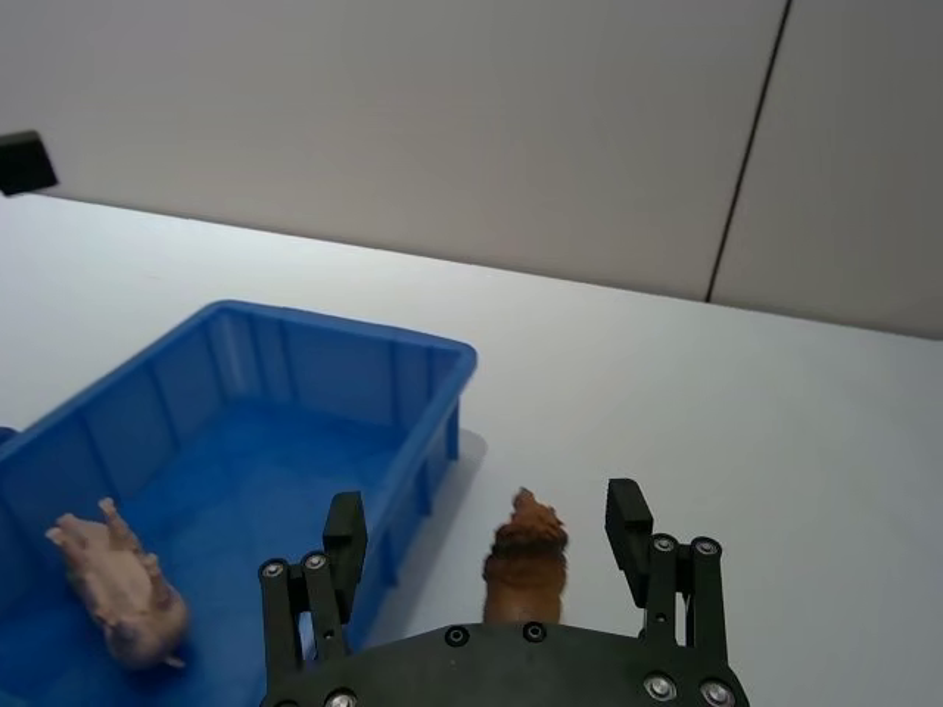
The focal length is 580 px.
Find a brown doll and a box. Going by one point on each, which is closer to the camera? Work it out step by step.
Brown doll: at (526, 563), depth ≈ 22.6 cm
Box: at (355, 370), depth ≈ 36.0 cm
Comparison: 22.6 < 36.0
Closer: brown doll
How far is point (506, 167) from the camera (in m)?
0.54
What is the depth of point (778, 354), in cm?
46.7
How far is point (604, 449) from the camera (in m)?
0.37
